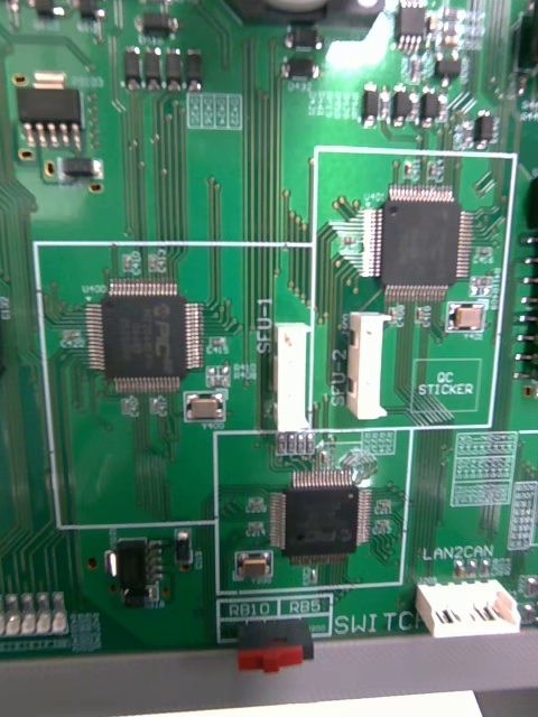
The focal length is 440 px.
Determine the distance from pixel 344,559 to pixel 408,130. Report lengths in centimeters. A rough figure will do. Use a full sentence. As the crow flies, pixel 344,559 to pixel 408,130 is 6 cm.
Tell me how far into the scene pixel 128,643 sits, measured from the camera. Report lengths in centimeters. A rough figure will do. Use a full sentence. In camera coordinates, pixel 128,643 has a depth of 6 cm.
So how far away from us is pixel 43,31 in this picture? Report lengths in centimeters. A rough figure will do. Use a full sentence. The photo places pixel 43,31 at a depth of 5 cm.
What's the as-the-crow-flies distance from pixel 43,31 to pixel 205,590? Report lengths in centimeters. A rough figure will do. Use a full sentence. From pixel 43,31 to pixel 205,590 it is 7 cm.
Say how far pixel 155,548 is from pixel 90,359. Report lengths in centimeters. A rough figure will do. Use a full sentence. The real-world distance between pixel 155,548 and pixel 90,359 is approximately 3 cm.
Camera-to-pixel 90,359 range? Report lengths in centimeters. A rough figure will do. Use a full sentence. Pixel 90,359 sits 5 cm from the camera.
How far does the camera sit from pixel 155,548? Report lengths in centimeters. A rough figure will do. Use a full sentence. Pixel 155,548 sits 6 cm from the camera.
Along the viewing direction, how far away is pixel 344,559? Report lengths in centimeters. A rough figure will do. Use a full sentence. Pixel 344,559 sits 6 cm from the camera.
